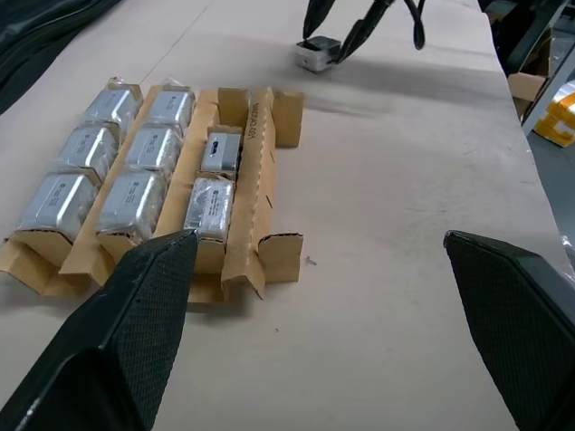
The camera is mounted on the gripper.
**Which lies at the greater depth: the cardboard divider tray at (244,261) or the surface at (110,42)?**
surface at (110,42)

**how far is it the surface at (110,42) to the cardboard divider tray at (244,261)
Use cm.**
37.9

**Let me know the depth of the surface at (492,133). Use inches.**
13.2

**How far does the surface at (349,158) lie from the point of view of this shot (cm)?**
30.2

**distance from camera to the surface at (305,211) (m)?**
0.262

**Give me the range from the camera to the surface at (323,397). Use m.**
0.181

